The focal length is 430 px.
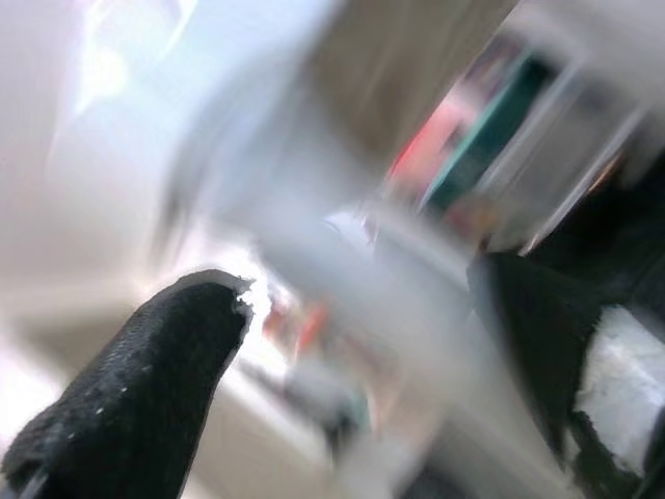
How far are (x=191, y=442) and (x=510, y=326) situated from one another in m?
0.064

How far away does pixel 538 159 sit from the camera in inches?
35.40

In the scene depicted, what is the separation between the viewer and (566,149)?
887mm

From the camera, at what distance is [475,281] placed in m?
0.103

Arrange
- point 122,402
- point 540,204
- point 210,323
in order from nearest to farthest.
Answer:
point 122,402 → point 210,323 → point 540,204

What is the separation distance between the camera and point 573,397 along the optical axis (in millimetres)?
66

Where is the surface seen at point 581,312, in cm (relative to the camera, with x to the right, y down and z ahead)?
(3.8, 1.0, 6.6)

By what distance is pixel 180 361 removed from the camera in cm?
6.8

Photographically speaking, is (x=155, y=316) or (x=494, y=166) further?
(x=494, y=166)

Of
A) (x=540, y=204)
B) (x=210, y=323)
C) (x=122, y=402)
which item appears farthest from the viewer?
(x=540, y=204)

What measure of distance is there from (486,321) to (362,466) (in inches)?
32.64

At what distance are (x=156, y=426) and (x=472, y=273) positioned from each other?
7.7 centimetres

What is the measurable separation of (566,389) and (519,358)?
1.4 centimetres

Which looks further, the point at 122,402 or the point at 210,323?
the point at 210,323

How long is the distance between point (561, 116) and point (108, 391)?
101.4 cm

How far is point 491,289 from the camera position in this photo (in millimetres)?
95

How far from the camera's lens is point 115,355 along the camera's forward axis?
0.063 metres

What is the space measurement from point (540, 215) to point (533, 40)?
1.196 ft

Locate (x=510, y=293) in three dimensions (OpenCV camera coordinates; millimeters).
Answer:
(36, 9, 87)

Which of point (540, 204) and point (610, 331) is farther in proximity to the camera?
point (540, 204)

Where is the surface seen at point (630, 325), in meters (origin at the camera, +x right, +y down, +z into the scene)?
(0.042, 0.011, 0.061)

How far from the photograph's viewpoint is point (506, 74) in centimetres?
90.1

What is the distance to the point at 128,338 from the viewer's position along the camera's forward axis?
0.220 ft
